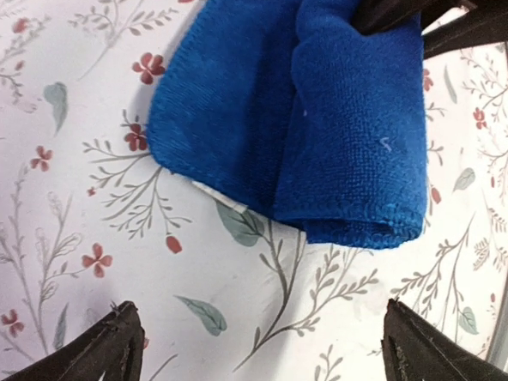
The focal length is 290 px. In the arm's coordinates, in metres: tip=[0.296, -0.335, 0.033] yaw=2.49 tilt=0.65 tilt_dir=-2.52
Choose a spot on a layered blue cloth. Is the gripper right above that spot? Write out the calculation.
Layered blue cloth: at (248, 100)
Where the gripper would land: (248, 300)
Error right in the picture ≈ -0.001 m
Error up in the picture ≈ 0.092 m
Picture right, in the arm's axes = (cos(yaw), sin(yaw)) = (cos(2.49), sin(2.49)) = (-0.795, 0.606)
Picture up, in the arm's axes = (-sin(yaw), cos(yaw)) = (-0.606, -0.795)
Move = error right × picture right + error up × picture up = -0.001 × (-0.795, 0.606) + 0.092 × (-0.606, -0.795) = (-0.055, -0.074) m
Goal = tip + move = (0.296, -0.335) + (-0.055, -0.074) = (0.241, -0.409) m
Distance to move = √((-0.055)² + (-0.074)²) = 0.092 m
Lined up (within 0.02 m)? 0.092 ≥ 0.02, so no
